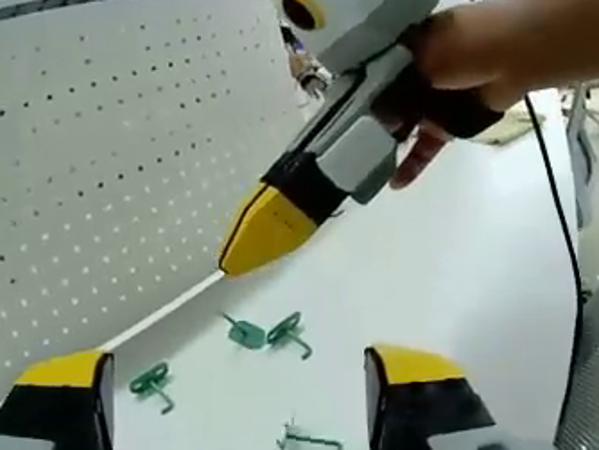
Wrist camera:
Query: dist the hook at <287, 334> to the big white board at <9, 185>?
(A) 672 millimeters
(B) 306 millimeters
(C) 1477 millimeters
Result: B
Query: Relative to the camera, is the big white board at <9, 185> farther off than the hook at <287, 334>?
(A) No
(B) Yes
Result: A
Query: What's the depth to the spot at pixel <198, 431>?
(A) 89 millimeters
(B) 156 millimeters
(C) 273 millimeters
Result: C
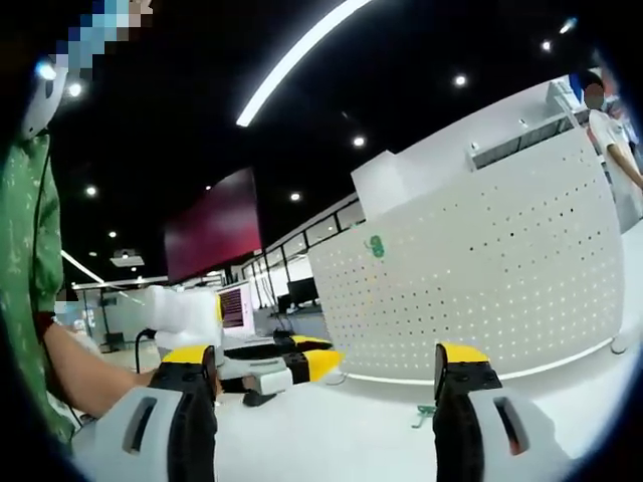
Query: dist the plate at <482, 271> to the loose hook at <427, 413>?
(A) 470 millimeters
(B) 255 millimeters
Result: B
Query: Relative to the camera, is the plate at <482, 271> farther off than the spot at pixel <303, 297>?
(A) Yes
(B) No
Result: B
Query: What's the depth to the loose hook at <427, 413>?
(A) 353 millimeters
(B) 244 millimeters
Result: B
